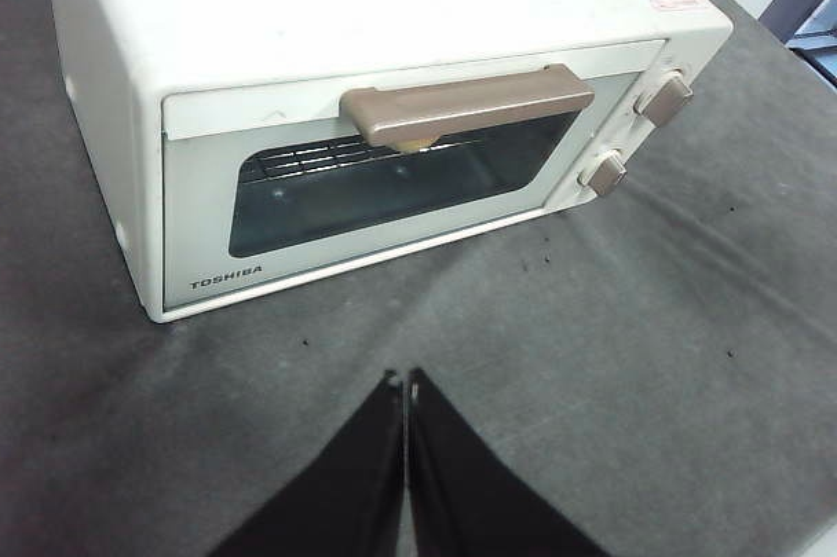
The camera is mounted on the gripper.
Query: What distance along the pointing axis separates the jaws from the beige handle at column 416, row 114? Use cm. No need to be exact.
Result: 16
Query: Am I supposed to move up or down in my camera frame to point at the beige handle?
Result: up
